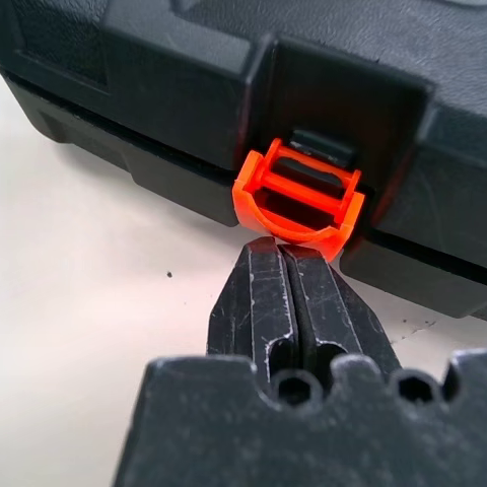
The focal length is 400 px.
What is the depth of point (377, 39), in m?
0.08
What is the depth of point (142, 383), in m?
0.05
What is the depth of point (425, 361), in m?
0.11
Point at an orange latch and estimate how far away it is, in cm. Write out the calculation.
Pixel: (291, 197)
Edges: (240, 173), (355, 220)
Size in pixels = √((355 − 240)² + (220 − 173)²) = 124 px
Physical size ≈ 2.8 cm
Depth = focal length × physical size ÷ size in pixels = 400 × 2.8 ÷ 124 = 9.0 cm
